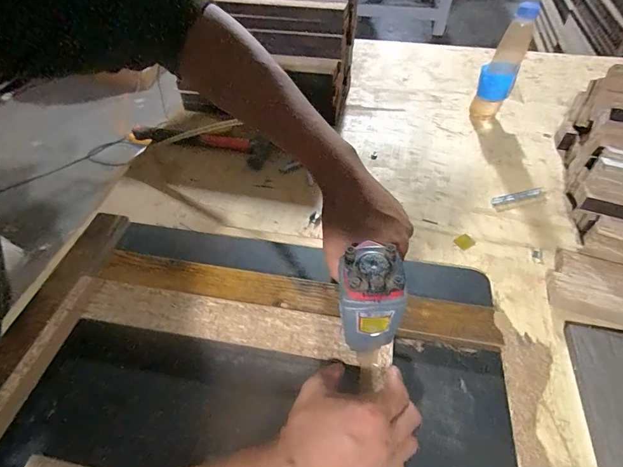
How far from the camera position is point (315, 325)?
0.395 meters

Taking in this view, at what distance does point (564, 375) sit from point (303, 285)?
299 millimetres

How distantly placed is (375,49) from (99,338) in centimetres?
86.3

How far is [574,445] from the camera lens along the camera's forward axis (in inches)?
13.73

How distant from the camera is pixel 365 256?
0.903ft

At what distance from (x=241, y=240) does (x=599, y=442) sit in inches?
17.56

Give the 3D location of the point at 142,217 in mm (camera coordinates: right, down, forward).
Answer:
(-260, -24, 558)

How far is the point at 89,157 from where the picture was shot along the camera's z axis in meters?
1.985

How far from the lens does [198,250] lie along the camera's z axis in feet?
1.571

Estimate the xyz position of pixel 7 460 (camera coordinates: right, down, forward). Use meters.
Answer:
(-0.275, 0.206, 0.328)

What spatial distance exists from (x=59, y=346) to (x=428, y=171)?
1.855ft

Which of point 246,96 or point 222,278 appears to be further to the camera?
point 222,278

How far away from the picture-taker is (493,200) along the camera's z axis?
1.839 ft

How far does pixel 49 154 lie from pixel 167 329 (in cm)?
207.7

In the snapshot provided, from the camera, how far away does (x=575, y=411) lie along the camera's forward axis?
36.8 cm

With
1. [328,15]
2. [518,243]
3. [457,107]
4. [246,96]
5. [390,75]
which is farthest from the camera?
[390,75]

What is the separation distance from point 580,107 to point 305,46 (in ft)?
1.625

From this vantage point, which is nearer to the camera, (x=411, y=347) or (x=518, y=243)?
(x=411, y=347)

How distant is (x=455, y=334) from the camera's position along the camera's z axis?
393 mm

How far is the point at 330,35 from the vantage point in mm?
629

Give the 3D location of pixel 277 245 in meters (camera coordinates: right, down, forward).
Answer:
(-0.047, 0.017, 0.496)

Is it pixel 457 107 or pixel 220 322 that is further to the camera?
pixel 457 107

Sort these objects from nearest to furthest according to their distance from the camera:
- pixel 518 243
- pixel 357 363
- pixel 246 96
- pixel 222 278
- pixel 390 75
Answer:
pixel 246 96 < pixel 357 363 < pixel 222 278 < pixel 518 243 < pixel 390 75
